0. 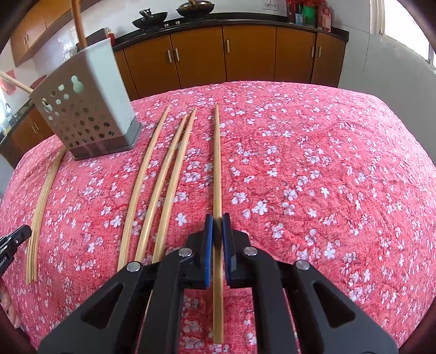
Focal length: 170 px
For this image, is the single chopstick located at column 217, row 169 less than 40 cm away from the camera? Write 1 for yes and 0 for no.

1

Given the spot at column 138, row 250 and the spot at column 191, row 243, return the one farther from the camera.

the spot at column 138, row 250

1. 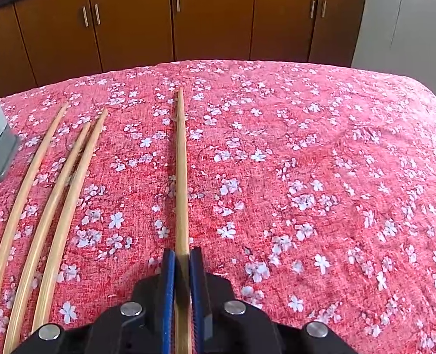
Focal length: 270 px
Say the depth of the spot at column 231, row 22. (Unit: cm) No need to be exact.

around 117 cm

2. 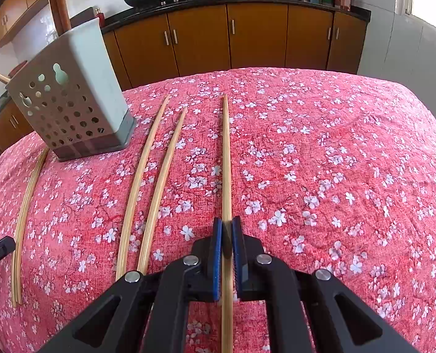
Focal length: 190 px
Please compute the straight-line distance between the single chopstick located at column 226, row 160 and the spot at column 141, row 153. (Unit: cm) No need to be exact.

around 9 cm

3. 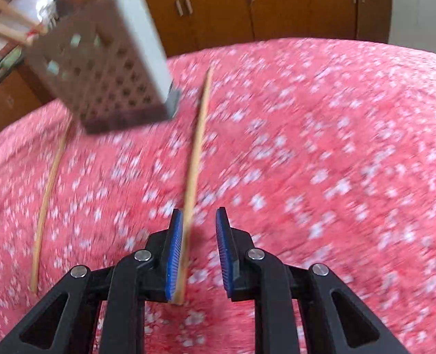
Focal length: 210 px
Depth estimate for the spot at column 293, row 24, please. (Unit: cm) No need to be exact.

around 103 cm

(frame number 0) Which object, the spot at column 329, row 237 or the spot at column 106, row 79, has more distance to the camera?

the spot at column 106, row 79

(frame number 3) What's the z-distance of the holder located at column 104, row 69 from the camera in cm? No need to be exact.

around 15 cm

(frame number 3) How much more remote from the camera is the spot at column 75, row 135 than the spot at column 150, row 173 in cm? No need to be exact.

around 6 cm

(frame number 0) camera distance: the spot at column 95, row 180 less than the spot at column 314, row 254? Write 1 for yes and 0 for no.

0

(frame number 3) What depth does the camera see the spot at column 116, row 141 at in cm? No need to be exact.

around 21 cm

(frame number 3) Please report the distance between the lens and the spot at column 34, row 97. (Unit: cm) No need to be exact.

around 124 cm

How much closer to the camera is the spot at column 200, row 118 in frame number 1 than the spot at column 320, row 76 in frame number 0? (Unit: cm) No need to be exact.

92 cm

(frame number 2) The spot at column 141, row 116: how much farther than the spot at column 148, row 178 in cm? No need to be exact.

around 6 cm

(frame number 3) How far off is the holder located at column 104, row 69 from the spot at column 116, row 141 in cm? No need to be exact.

around 8 cm

